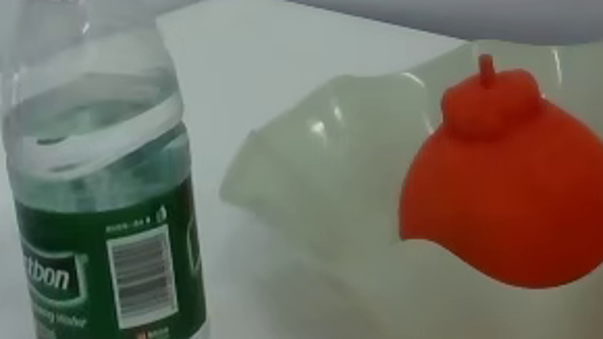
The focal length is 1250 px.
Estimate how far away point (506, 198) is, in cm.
46.0
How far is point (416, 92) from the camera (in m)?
0.566
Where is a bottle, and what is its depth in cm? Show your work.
Location: (92, 100)
Edge pixels: (9, 176), (188, 151)
Size in the image = sqrt((188 - 9)^2 + (176 - 151)^2) = 181 px
Physical size ≈ 5.9 cm
Distance from the camera = focal length * physical size / size in the image = 1250 * 5.9 / 181 = 40.7 cm
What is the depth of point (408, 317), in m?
0.456
